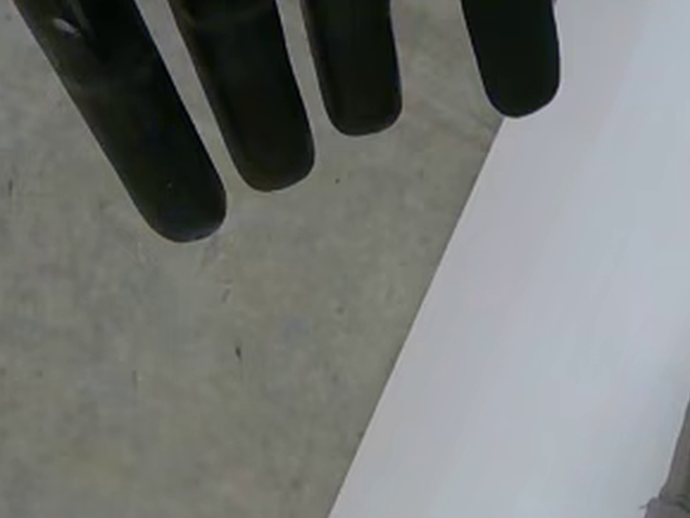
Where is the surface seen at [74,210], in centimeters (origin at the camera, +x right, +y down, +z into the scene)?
(-16.0, -2.8, 60.3)

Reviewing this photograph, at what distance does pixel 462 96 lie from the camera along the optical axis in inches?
26.05

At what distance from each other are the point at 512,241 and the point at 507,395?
126 millimetres

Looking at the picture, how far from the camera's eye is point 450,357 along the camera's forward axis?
559 millimetres

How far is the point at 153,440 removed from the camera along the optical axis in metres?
0.609

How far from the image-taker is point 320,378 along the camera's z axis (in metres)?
0.634

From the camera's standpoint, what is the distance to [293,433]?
0.629m

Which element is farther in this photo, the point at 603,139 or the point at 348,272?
the point at 348,272

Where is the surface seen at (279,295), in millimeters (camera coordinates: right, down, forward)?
(-41, 25, 630)

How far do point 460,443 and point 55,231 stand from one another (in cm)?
28.1

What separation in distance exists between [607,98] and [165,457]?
0.352m

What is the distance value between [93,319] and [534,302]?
0.904 feet

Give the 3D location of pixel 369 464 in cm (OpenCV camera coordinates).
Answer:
(1.6, 13.2, 59.5)

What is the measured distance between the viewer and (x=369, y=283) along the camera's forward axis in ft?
2.112

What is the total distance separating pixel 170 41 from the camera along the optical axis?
615 mm

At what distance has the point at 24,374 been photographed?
59.4cm

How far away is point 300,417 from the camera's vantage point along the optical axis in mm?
630

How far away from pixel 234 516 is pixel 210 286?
0.152 meters

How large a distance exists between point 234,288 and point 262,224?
46 millimetres

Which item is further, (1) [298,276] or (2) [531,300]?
(1) [298,276]
